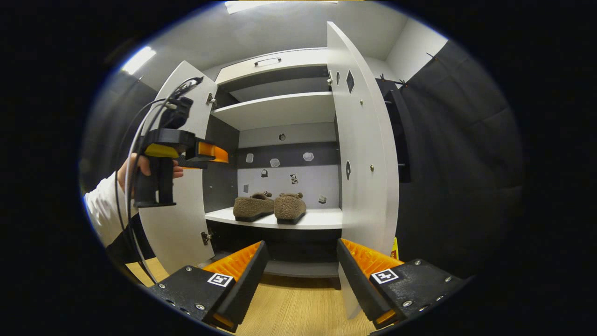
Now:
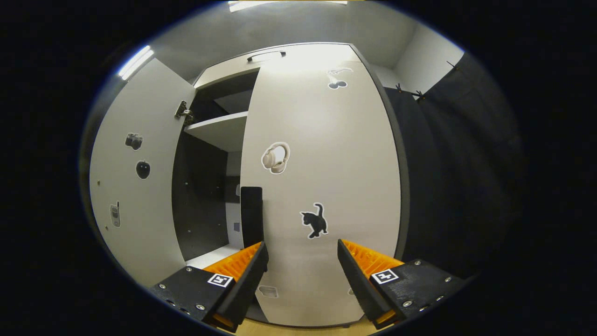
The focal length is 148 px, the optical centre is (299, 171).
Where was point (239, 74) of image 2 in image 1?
[249, 75]
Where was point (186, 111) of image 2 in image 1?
[213, 100]
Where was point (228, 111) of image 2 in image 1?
[239, 100]
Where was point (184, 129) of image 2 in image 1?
[211, 112]
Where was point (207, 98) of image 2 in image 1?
[225, 91]
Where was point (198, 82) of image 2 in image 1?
[217, 79]
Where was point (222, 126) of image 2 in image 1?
[237, 110]
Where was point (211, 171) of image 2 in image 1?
[228, 145]
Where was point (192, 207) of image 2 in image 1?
[214, 169]
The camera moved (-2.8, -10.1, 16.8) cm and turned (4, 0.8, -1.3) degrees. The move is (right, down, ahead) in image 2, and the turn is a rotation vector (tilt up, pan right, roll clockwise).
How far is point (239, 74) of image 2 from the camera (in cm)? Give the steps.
Same point in image 1: (249, 75)
Lens distortion: too large to triangulate
Depth ≈ 28.9 cm
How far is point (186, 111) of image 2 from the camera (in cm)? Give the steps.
Same point in image 1: (213, 100)
Lens distortion: too large to triangulate
Depth ≈ 27.6 cm
